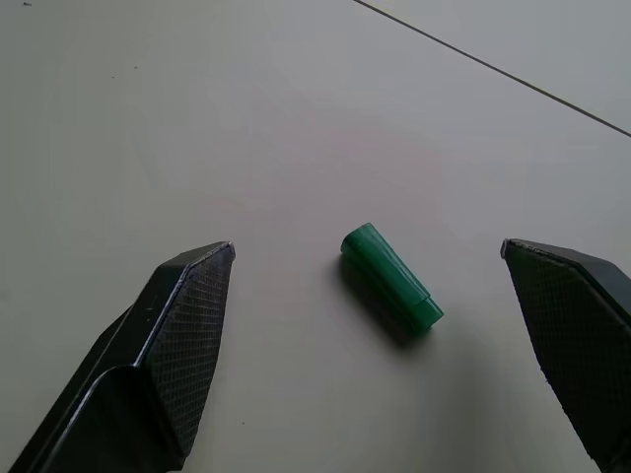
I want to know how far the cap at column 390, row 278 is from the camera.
I'd say 103mm.
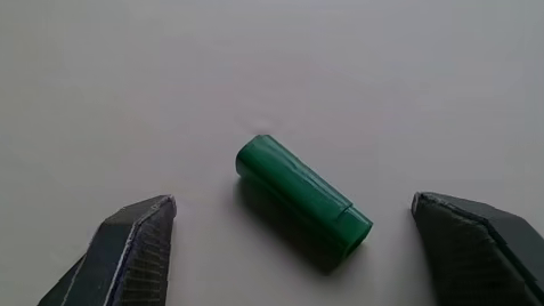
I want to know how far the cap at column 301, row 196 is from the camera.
I'd say 93mm.
